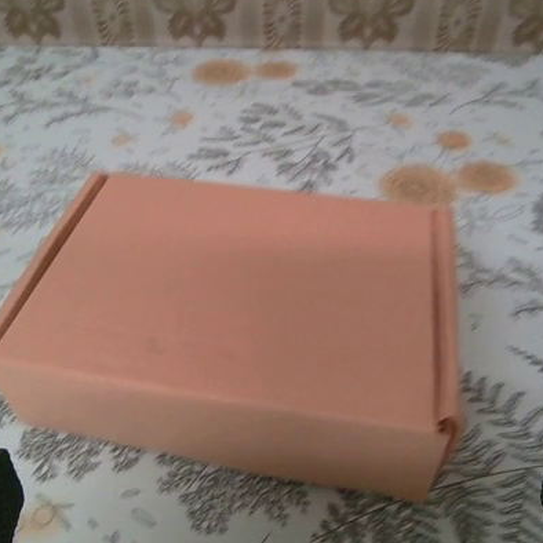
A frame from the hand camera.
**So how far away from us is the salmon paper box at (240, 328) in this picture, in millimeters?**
Approximately 177 millimeters.

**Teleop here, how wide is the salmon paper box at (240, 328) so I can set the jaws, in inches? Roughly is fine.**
I'd say 6 inches.

